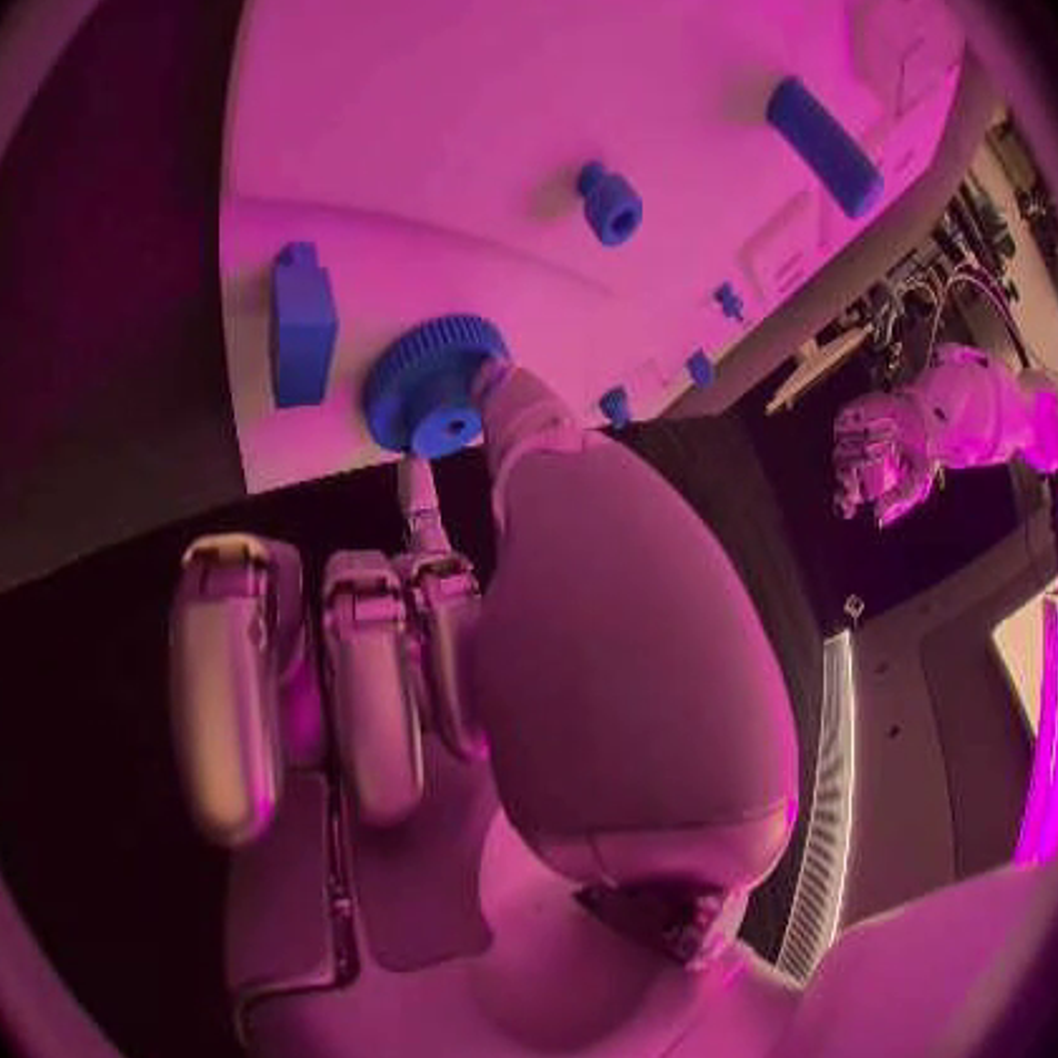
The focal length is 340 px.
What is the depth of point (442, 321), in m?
0.103
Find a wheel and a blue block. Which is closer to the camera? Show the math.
Wheel: at (439, 384), depth ≈ 11.3 cm
Blue block: at (301, 326), depth ≈ 5.6 cm
Compare the depths: 5.6 < 11.3
Closer: blue block
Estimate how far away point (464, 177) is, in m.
0.055
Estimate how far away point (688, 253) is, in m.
0.121
